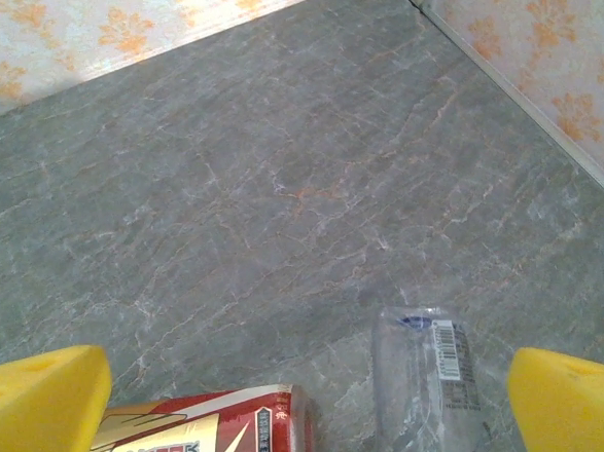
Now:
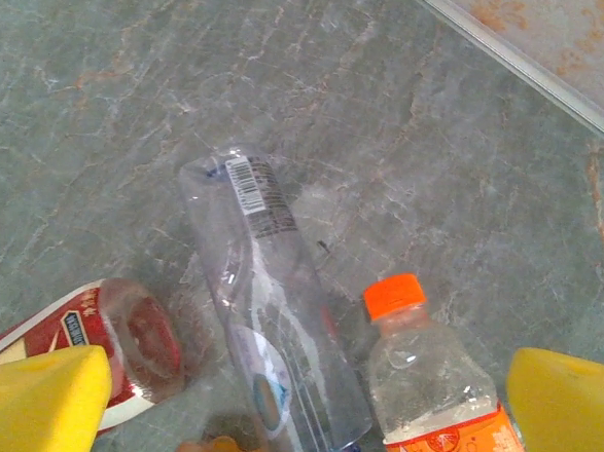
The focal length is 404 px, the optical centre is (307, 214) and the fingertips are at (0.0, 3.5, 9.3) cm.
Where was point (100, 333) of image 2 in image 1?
[283, 441]
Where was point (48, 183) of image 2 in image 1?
[249, 268]
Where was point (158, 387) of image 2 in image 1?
out of view
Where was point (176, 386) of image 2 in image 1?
out of view
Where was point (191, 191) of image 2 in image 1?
[388, 333]
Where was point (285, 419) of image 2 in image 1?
out of view
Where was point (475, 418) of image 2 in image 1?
out of view
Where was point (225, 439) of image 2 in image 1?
out of view
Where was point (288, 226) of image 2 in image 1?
[475, 405]
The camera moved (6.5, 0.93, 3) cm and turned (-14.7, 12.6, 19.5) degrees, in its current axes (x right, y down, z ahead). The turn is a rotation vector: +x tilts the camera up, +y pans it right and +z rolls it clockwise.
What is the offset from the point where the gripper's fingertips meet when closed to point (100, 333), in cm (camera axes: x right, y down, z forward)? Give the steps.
Match in image 1: (283, 441)
Lens distortion: small
Without the rotation = (283, 441) rotated by (14.7, -12.6, -19.5) degrees = (255, 333)
Shift in x = 255 - 100 = 155 px
Pixels from centre = 255 - 307 = -52 px
Depth = (focal length × move right - pixels from centre × move ahead) / shift = (404 × 6.5 - (-52) × 3) / 155 = (2626 - (-156)) / 155 = 2782 / 155 = 17.9 cm
Right of the camera ≈ -9.3 cm
Down from the camera ≈ 5.4 cm
Offset = (right, down, depth) - fingertips = (-9.3, 5.4, 17.9) - (0.0, 3.5, 9.3) = (-9.3, 1.9, 8.6) cm
Would closing now pinch that exact spot? no
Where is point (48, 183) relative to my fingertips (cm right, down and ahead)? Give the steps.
Match in image 1: (249, 268)
Lens distortion: small
Without the rotation = (249, 268) rotated by (14.7, -12.6, -19.5) degrees = (161, 198)
Shift in x = 161 - 48 = 113 px
Pixels from centre = 161 - 307 = -146 px
Depth = (focal length × move right - pixels from centre × move ahead) / shift = (404 × 6.5 - (-146) × 3) / 113 = (2626 - (-438)) / 113 = 3064 / 113 = 27.1 cm
Right of the camera ≈ -17.6 cm
Down from the camera ≈ -2.1 cm
Offset = (right, down, depth) - fingertips = (-17.6, -2.1, 27.1) - (0.0, 3.5, 9.3) = (-17.6, -5.6, 17.8) cm
Would closing now pinch that exact spot? no
